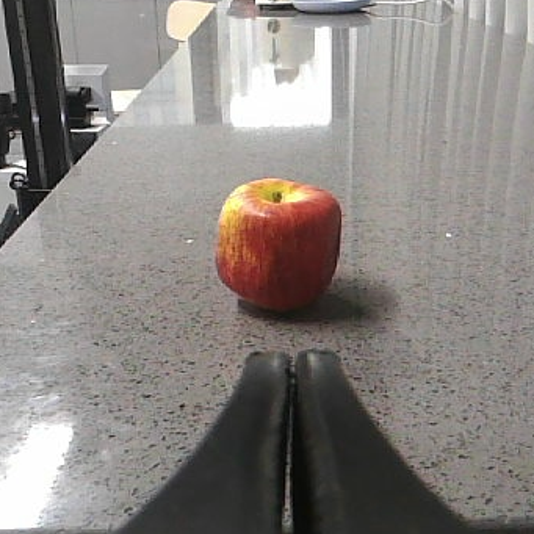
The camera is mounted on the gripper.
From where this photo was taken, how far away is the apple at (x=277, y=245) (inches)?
16.0 inches
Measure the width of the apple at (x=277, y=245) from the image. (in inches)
2.7 inches
